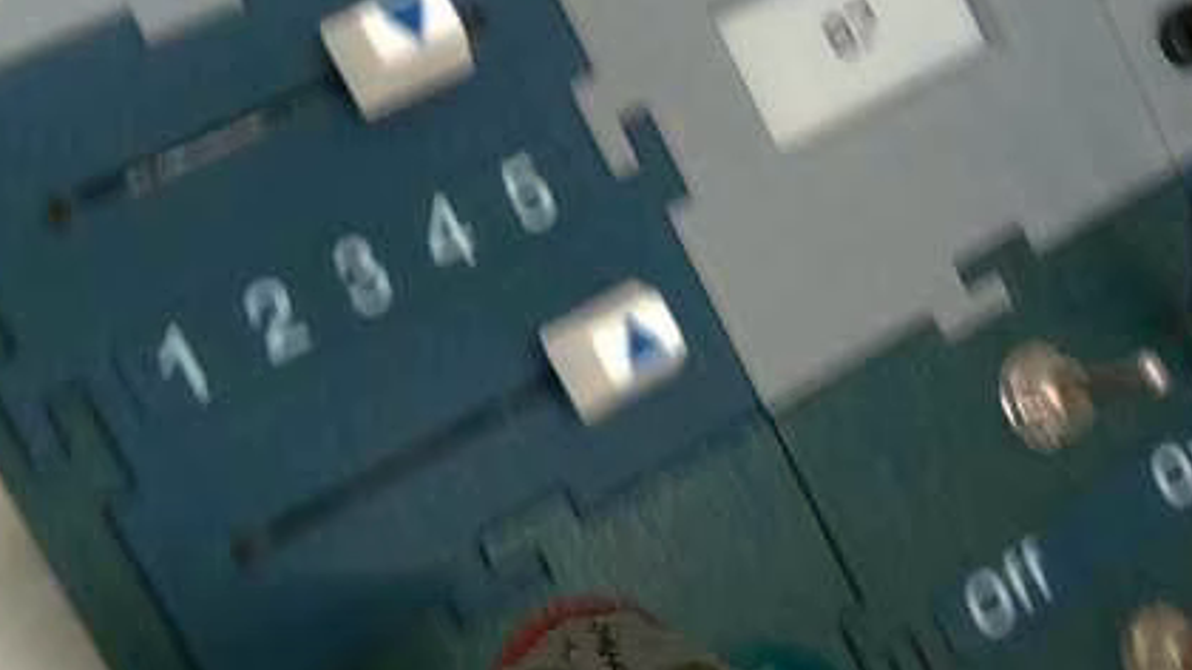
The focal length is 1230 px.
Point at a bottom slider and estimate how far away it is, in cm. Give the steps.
Location: (611, 350)
Opposite edges: (559, 382), (670, 318)
Apparent size = sqrt((670 - 559)^2 + (382 - 318)^2) = 128 px
Actual size ≈ 2.1 cm
Distance from the camera = focal length * actual size / apparent size = 1230 * 2.1 / 128 = 20.2 cm
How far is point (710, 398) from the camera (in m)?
0.203
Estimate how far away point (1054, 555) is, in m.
0.221
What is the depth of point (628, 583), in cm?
19.8
